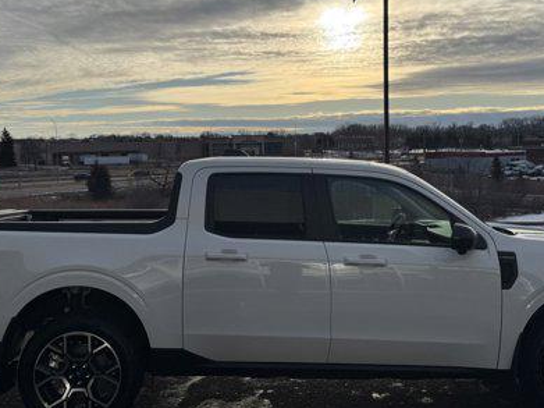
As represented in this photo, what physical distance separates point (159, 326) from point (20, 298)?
954mm

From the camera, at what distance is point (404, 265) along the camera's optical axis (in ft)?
13.8

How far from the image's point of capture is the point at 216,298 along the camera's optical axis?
4.24 metres

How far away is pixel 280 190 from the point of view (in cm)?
440

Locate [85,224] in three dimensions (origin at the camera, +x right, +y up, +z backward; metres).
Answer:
(-1.31, -0.14, -4.42)

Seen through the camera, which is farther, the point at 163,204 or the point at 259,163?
the point at 163,204

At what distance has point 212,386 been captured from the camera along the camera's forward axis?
5.14 m

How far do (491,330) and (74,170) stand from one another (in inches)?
3045

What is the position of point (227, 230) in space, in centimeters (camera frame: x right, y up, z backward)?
(-31, -18, -431)

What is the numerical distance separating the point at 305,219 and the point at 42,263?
5.92ft

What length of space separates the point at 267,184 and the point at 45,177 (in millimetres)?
59918

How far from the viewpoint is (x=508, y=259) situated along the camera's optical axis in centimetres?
420

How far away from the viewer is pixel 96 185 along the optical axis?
30965 millimetres

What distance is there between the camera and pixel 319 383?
205 inches

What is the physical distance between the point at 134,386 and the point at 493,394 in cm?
276

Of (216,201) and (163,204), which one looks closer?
(216,201)

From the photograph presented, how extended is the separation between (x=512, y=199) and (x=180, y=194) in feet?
64.0

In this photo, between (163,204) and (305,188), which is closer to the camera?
(305,188)

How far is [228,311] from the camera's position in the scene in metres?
4.24

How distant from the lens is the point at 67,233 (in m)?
4.33

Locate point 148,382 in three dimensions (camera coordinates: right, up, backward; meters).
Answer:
(-1.01, -1.46, -5.23)
